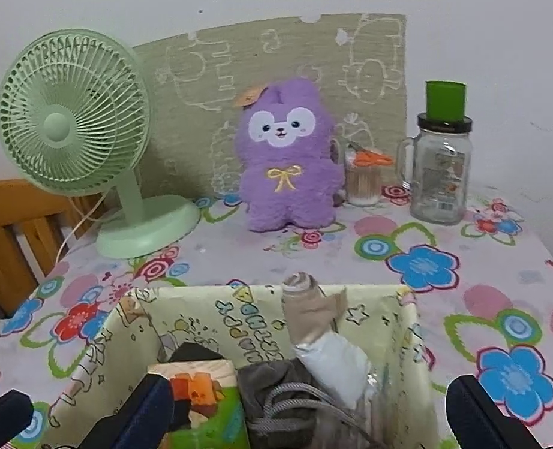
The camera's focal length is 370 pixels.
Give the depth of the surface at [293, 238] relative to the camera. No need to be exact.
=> 48 centimeters
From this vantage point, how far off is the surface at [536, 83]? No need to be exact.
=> 47 centimeters
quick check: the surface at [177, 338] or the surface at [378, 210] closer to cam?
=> the surface at [177, 338]
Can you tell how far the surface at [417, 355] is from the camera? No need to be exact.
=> 17 centimeters
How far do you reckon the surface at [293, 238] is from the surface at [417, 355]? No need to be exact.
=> 32 centimeters
